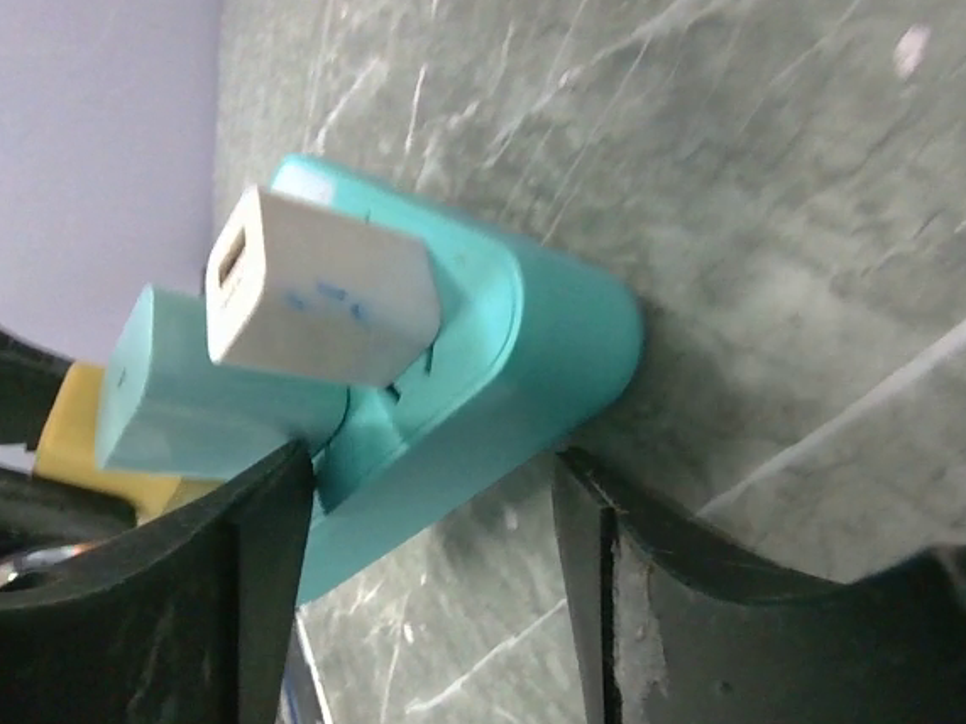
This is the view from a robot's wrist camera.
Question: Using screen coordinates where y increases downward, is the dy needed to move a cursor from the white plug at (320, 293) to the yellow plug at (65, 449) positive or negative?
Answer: positive

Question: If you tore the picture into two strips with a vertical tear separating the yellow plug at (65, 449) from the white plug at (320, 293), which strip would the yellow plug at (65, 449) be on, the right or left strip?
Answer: left

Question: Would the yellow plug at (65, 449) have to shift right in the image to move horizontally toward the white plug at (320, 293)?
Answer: yes

